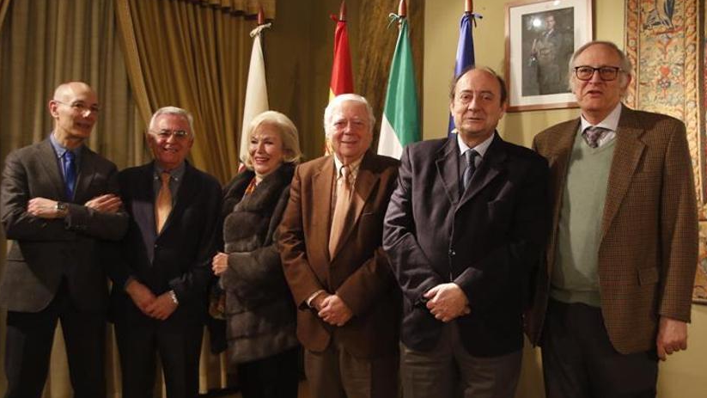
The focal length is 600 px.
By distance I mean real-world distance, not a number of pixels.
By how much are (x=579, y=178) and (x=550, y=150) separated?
0.50 ft

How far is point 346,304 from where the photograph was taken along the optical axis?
1987 mm

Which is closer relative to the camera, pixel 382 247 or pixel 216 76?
pixel 382 247

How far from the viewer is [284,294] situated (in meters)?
2.31

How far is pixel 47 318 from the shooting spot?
7.70ft

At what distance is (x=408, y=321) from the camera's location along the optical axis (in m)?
1.89

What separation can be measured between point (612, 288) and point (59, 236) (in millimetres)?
1979

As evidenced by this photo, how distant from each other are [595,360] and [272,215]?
1254 mm

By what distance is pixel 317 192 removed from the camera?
2177 mm

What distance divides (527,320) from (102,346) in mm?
1678

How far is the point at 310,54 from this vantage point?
4.37 m

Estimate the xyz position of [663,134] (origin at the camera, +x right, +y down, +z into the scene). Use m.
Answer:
(0.94, -0.20, 1.81)

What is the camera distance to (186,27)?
3.58m

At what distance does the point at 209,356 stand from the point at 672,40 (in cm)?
295

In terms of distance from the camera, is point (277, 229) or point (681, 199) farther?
point (277, 229)

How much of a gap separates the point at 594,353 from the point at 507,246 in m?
0.41

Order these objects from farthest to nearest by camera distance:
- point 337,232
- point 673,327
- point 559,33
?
point 559,33 > point 337,232 > point 673,327

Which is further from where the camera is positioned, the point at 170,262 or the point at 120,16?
the point at 120,16

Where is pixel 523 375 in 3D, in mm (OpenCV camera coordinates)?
(888, 920, 3130)

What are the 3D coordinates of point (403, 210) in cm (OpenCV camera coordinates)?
(16, 4, 196)

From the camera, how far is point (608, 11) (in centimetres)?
292

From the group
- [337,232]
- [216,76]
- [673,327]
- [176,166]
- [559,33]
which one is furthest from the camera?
[216,76]

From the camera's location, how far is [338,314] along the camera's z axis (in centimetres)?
199
